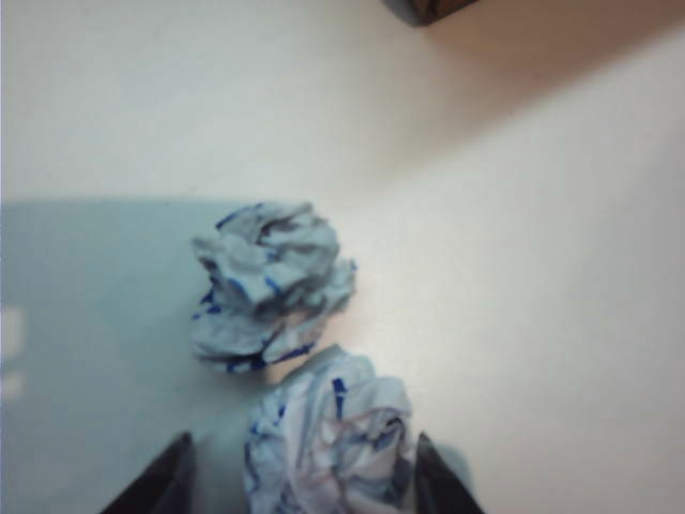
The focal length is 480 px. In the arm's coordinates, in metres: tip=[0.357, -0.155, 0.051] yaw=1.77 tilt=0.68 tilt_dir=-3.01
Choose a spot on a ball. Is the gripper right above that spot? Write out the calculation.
Ball: at (331, 446)
Spot straight below the gripper: (304, 453)
Gap right in the image ≈ 0.005 m
Gap up in the image ≈ 0.002 m
Image right, in the arm's axes = (cos(yaw), sin(yaw)) = (cos(1.77), sin(1.77)) = (-0.198, 0.980)
Image up, in the arm's axes = (-sin(yaw), cos(yaw)) = (-0.980, -0.198)
Move = gap right × image right + gap up × image up = 0.005 × (-0.198, 0.980) + 0.002 × (-0.980, -0.198) = (-0.003, 0.005) m
New position = tip + move = (0.357, -0.155) + (-0.003, 0.005) = (0.354, -0.150) m
Distance to move = √((-0.003)² + 0.005²) = 0.006 m
Lined up (within 0.02 m)? 0.006 < 0.02, so yes
